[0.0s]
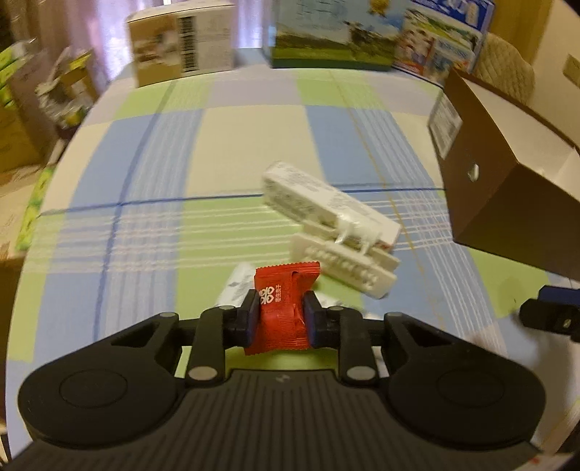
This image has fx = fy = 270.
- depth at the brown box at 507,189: 176 mm
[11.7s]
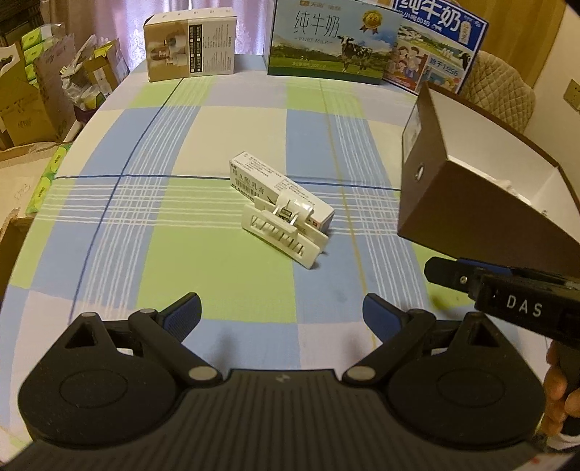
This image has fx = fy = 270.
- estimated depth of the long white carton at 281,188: 270 mm
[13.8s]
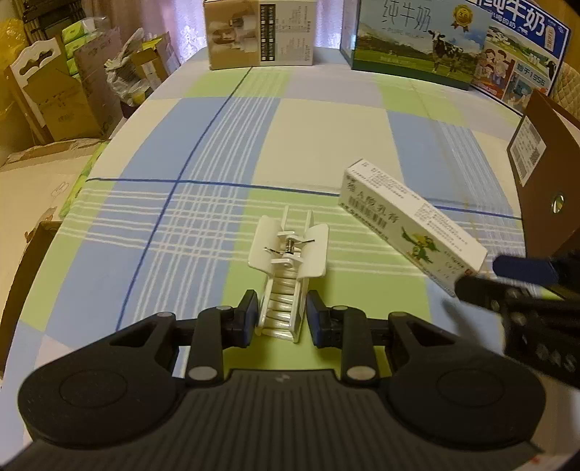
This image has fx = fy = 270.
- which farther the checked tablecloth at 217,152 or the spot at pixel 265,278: The checked tablecloth at 217,152
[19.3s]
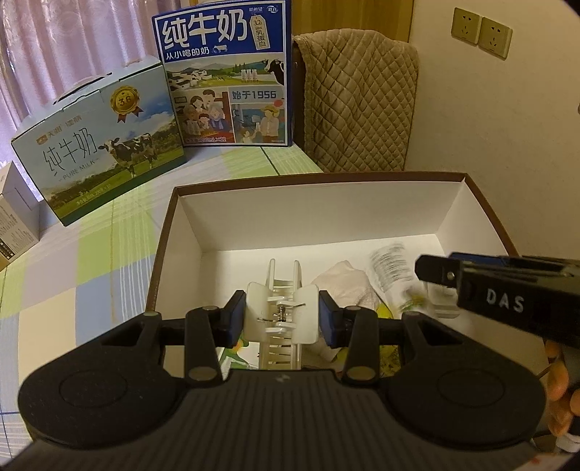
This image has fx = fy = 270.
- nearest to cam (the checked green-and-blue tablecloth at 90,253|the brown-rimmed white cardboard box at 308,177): The brown-rimmed white cardboard box
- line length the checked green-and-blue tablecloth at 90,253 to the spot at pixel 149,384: 405 mm
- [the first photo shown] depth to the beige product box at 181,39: 347 mm
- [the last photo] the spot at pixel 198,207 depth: 284 mm
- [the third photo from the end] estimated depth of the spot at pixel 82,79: 707 mm
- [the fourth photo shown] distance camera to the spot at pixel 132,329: 80 mm
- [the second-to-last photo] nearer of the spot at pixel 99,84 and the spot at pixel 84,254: The spot at pixel 84,254
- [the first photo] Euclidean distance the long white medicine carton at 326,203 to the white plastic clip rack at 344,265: 52 mm
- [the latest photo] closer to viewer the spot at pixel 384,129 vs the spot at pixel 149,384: The spot at pixel 149,384
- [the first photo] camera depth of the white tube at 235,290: 205 mm
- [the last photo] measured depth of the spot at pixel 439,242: 348 mm
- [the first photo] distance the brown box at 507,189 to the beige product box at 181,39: 495 mm
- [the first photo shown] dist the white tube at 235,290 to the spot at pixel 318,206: 94 mm
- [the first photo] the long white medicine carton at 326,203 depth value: 217 mm
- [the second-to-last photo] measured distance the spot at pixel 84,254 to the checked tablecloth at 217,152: 167 mm
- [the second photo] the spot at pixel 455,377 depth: 51 mm
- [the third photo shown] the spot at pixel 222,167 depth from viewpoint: 254 mm
